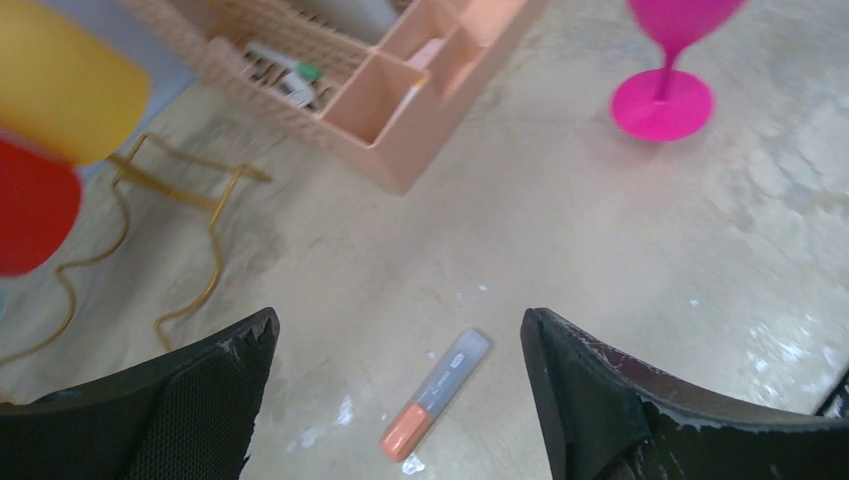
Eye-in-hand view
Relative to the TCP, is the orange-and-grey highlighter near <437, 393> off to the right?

yes

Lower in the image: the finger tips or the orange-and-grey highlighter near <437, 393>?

the orange-and-grey highlighter near <437, 393>

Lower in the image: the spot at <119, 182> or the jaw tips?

the jaw tips

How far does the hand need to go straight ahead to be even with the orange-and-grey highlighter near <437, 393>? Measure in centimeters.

5.9 cm

